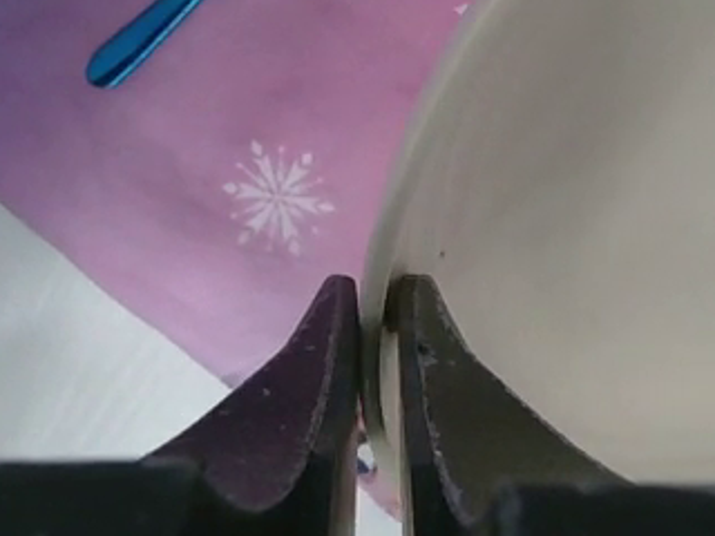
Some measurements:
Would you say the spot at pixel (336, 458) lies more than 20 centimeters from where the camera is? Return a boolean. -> false
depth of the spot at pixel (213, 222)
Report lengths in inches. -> The spot at pixel (213, 222) sits about 10.6 inches away.
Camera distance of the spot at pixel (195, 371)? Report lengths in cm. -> It's about 29.7 centimeters away.
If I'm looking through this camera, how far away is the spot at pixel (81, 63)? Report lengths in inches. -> It's 10.5 inches away.
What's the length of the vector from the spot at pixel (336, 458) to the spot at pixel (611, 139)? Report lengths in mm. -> The distance is about 92 millimeters.
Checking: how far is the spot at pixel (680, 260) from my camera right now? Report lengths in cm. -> That's 17.8 centimeters.
